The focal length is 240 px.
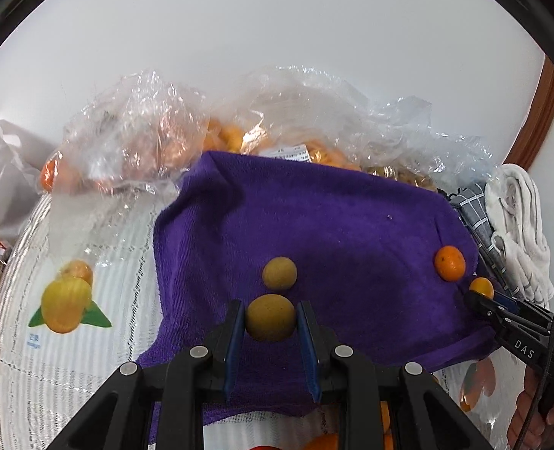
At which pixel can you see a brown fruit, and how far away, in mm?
[271,317], 105 mm

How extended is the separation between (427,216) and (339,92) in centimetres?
20.3

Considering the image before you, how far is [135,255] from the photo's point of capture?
16.6cm

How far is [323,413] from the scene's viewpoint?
11.3cm

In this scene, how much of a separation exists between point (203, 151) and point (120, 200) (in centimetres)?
9.9

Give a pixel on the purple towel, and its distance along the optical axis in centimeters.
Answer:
(331, 227), 22.8 centimeters

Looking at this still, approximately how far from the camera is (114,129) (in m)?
0.182

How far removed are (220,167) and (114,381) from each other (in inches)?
7.75

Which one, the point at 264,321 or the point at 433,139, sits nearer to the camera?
the point at 264,321

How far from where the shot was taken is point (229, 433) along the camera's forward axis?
0.314 feet

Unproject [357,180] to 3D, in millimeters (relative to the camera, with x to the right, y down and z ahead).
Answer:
(92, -52, 256)

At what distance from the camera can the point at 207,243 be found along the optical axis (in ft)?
0.537

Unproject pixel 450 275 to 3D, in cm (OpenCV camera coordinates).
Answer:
(18.8, 4.9, 19.9)

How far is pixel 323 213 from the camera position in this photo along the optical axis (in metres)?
0.240

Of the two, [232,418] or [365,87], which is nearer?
[232,418]

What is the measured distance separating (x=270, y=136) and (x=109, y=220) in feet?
0.617

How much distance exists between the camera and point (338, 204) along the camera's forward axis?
10.09 inches

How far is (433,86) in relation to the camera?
286mm
